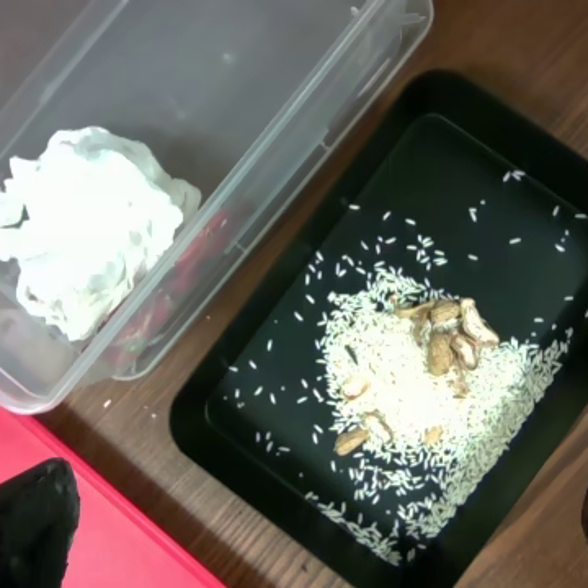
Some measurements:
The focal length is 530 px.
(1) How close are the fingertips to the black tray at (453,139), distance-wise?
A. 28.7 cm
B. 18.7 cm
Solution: A
